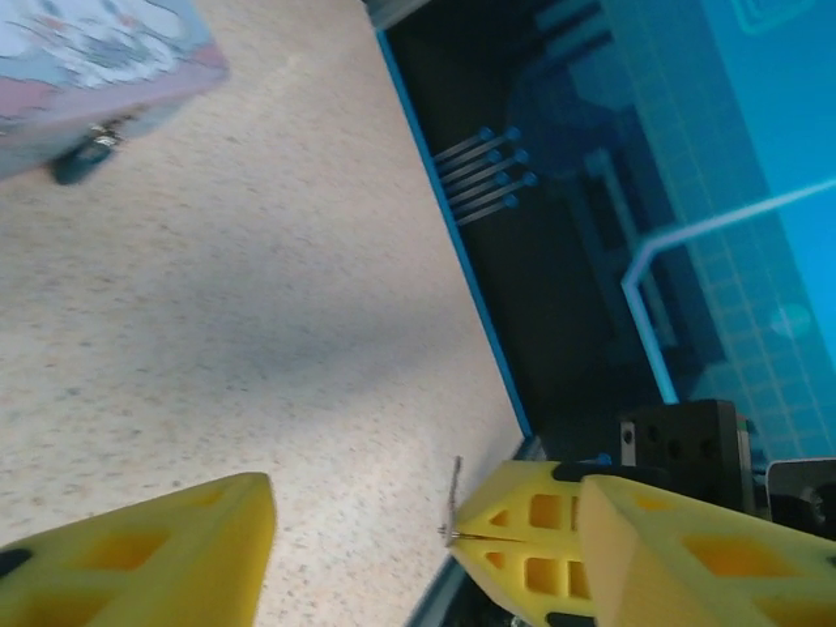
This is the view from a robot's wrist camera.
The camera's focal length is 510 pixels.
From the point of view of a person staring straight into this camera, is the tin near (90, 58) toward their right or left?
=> right
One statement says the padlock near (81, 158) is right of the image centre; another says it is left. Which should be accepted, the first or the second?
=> the second
